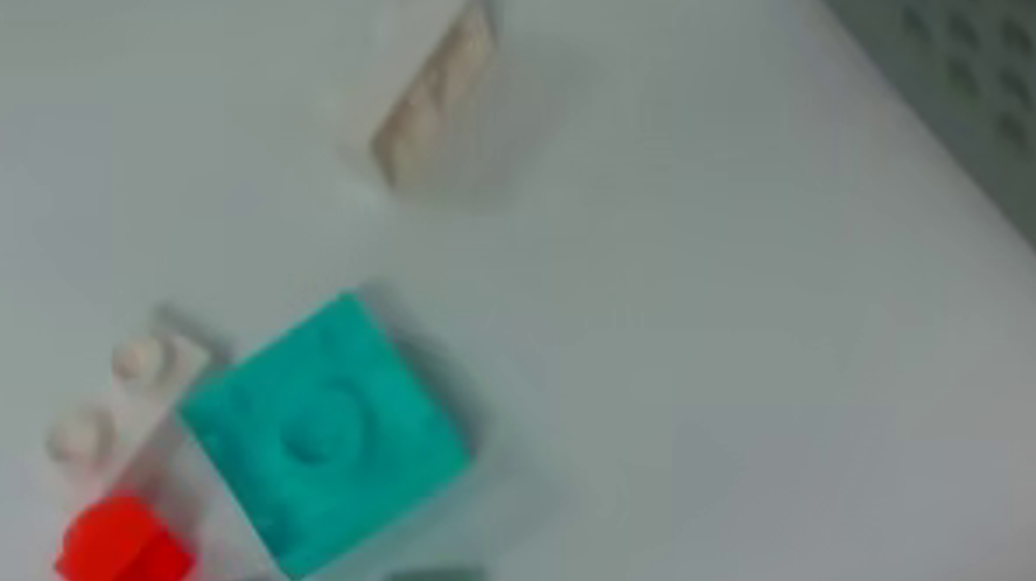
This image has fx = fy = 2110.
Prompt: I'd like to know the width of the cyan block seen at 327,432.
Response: 1.3 inches or so.

